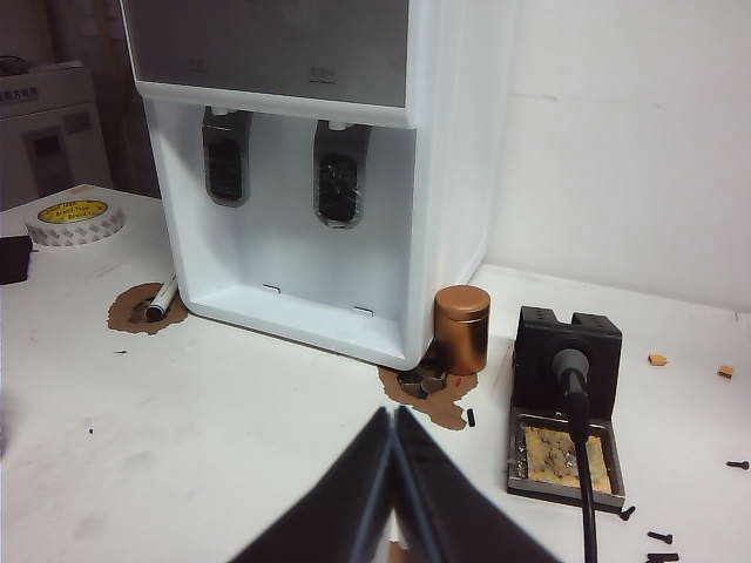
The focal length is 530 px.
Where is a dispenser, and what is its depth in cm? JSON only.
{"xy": [324, 131], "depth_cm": 39.0}
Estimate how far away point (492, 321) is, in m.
0.54
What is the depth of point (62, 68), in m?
1.69
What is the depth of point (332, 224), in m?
0.41
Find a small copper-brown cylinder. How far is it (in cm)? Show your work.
Position in the image: (462, 305)
Endpoints: (462, 285), (462, 373)
Apparent span = 373 − 285 = 88 px
Physical span ≈ 7.6 cm
Distance = focal length × physical span / apparent span = 530 × 7.6 / 88 = 45.8 cm
